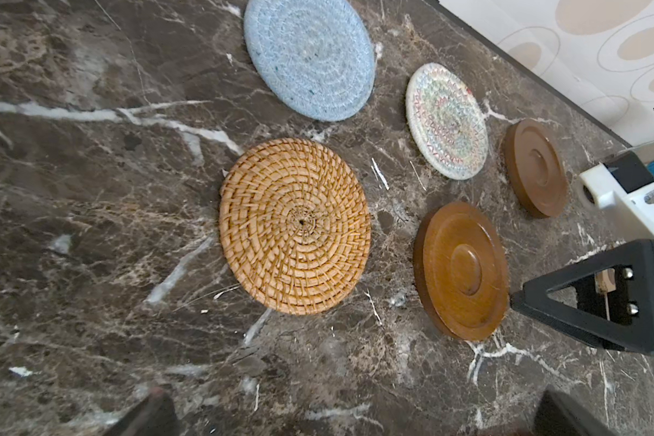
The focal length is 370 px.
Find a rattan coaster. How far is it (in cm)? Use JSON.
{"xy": [295, 214], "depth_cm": 23.2}
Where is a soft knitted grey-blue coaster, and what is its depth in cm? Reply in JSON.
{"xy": [310, 47], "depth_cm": 26.4}
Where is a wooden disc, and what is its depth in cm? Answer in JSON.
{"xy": [458, 253], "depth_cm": 31.4}
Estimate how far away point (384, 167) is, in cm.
29.2
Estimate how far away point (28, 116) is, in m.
0.168
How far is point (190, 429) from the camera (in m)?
0.181
